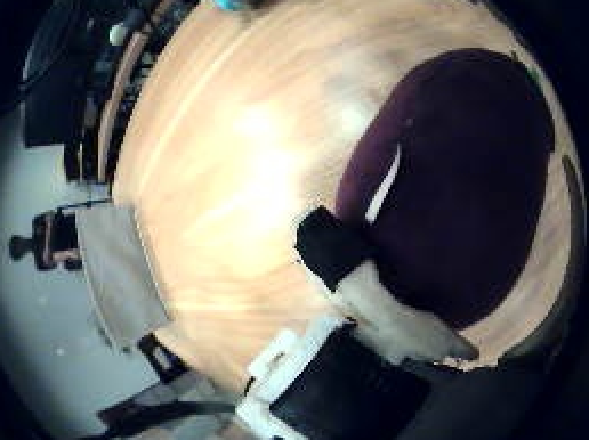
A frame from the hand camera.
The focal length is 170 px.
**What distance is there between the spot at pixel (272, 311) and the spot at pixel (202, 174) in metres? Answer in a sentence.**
The direct distance between the spot at pixel (272, 311) and the spot at pixel (202, 174) works out to 0.166 m.

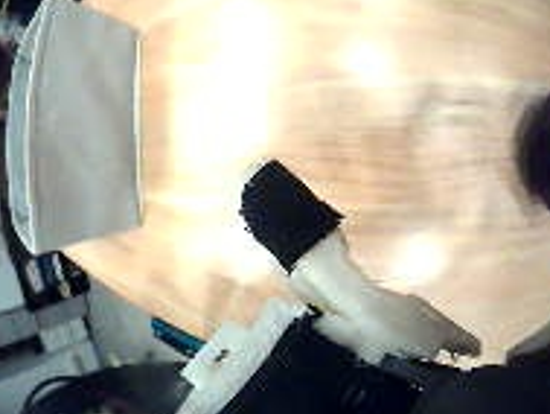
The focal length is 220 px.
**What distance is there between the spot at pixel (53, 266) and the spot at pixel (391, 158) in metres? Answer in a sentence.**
The direct distance between the spot at pixel (53, 266) and the spot at pixel (391, 158) works out to 2.830 m.

